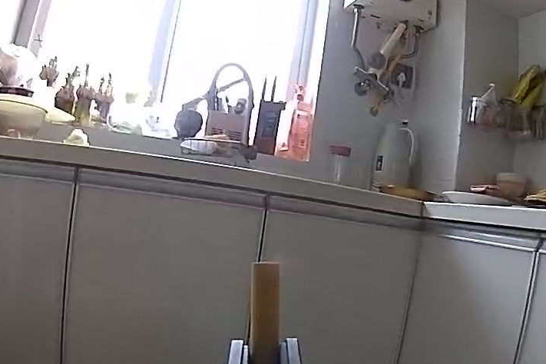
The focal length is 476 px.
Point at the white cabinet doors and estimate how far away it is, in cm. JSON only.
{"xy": [161, 320], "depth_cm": 96.5}
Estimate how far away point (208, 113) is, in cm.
153.4
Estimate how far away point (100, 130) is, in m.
1.423
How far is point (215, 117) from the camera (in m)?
1.519
